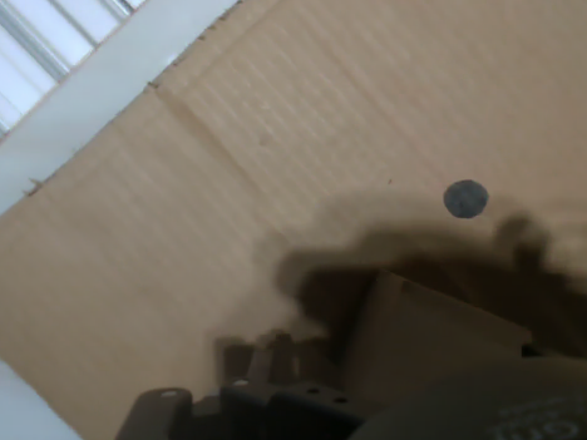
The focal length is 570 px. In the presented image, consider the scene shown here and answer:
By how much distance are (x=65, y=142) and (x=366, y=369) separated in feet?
0.624

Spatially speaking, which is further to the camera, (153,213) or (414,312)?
(153,213)

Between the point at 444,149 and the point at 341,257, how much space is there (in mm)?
79

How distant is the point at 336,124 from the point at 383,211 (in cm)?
5.2

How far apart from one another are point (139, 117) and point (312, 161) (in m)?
0.092

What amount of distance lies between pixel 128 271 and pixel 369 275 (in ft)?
0.411

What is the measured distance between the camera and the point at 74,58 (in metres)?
0.299

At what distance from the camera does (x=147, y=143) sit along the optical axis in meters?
0.293

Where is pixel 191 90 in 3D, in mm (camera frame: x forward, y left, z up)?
(293, 53, 67)

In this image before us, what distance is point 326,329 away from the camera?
299 millimetres

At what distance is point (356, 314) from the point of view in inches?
11.81

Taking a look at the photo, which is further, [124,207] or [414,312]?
[124,207]

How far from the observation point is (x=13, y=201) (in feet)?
0.973

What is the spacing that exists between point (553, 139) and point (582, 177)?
26 mm

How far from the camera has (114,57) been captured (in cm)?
29.6

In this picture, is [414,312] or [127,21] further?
[127,21]

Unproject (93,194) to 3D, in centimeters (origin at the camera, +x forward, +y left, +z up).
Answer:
(29.1, 10.2, 1.3)

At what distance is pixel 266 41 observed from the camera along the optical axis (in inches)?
11.59

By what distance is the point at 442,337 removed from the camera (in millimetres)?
245

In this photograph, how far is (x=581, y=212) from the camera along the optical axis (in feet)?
0.996

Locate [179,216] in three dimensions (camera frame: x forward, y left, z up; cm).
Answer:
(29.4, 5.9, 0.2)
